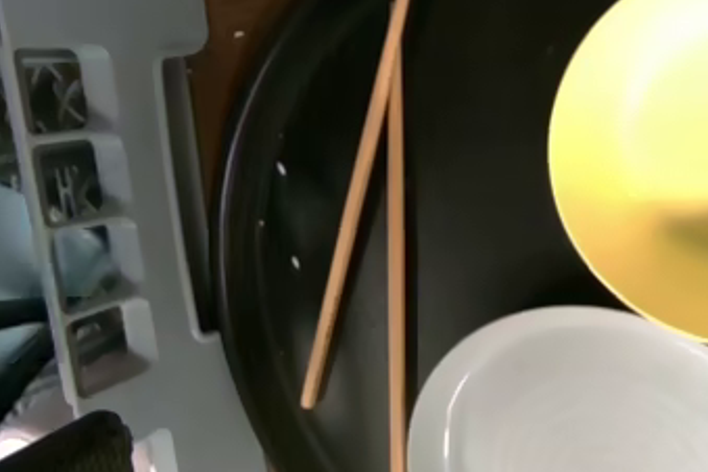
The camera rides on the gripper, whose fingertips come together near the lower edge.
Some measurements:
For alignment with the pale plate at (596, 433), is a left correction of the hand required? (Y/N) N
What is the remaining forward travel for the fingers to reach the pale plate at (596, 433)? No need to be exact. approximately 15 cm
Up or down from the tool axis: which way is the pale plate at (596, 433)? down
